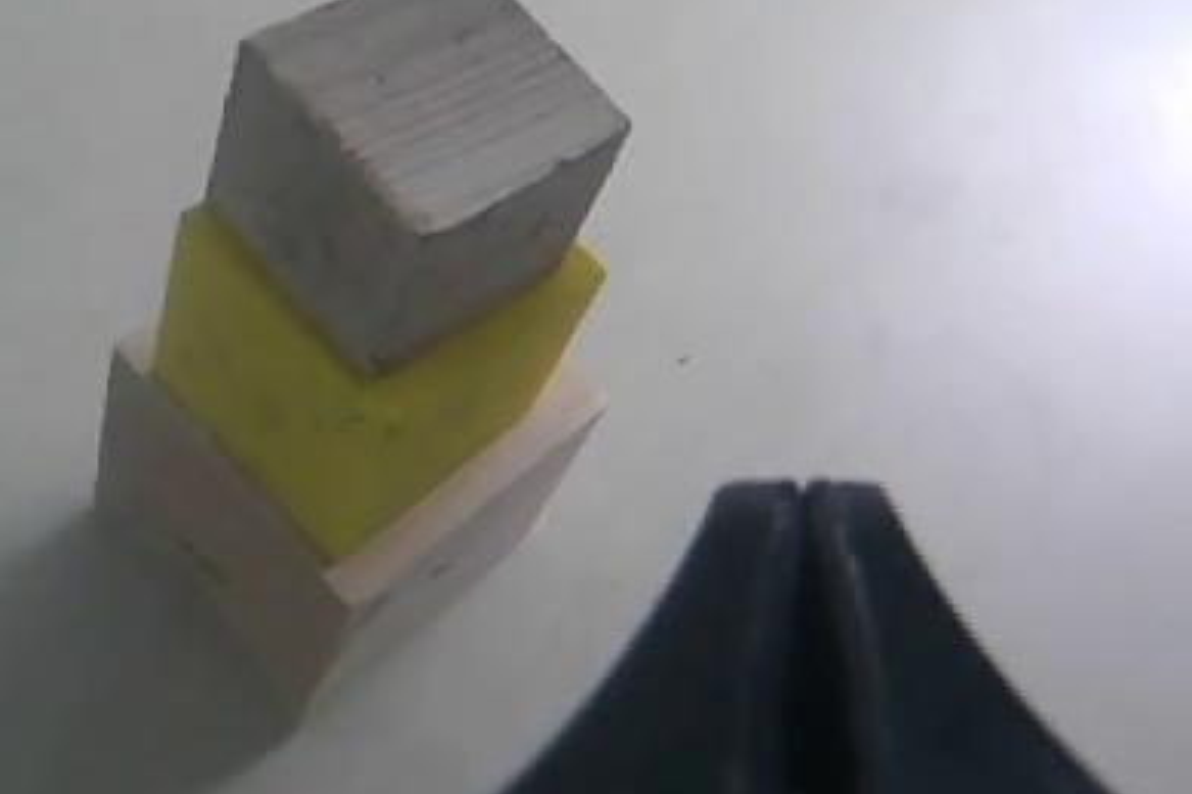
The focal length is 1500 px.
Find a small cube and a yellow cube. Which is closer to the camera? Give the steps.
Small cube: at (415, 154), depth ≈ 25.7 cm
Yellow cube: at (347, 446), depth ≈ 29.1 cm
Compare the depths: 25.7 < 29.1
Closer: small cube
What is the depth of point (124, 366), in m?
0.331
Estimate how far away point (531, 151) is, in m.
0.266
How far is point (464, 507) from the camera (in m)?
0.336
